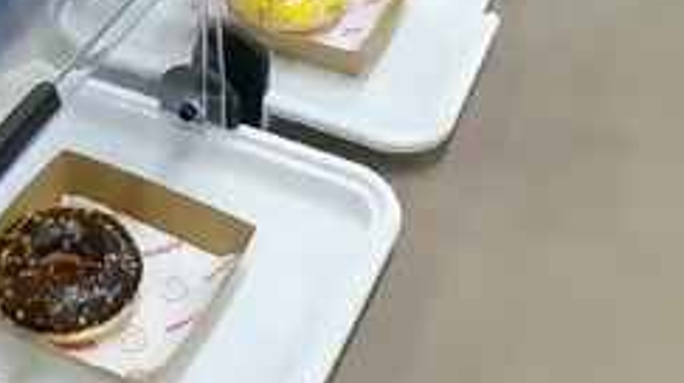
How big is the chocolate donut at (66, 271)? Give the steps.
True size ≈ 8.7 cm
Opposite edges: (1, 238), (129, 302)
Size in pixels = √((129 - 1)² + (302 - 238)²) = 143 px
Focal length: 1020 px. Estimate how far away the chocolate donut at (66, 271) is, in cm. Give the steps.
Distance from the camera = focal length × true size / size in pixels = 1020 × 8.7 / 143 = 62.1 cm
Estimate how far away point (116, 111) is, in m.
0.687
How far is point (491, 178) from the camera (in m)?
0.691
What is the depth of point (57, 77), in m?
0.456
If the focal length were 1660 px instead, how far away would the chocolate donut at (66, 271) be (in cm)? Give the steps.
Distance from the camera = focal length × true size / size in pixels = 1660 × 8.7 / 143 = 101.0 cm
